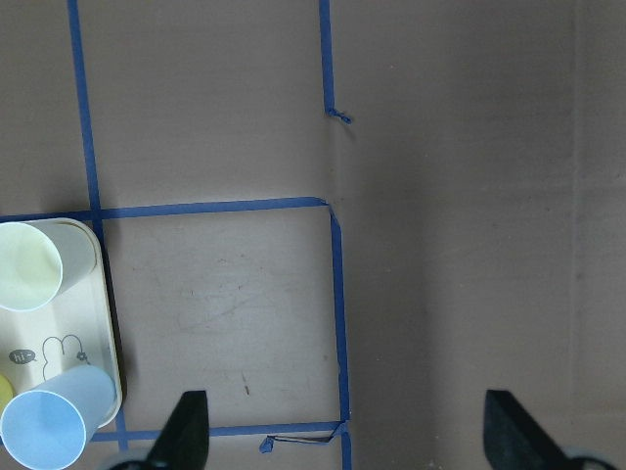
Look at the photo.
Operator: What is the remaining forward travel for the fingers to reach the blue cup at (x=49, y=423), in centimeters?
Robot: 26.4
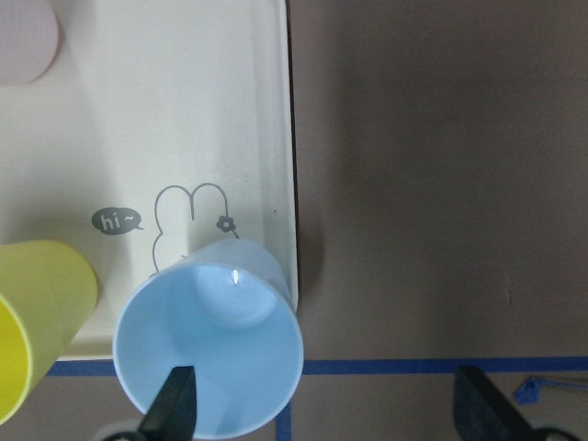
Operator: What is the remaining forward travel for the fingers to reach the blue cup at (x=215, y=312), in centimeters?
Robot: 8.4
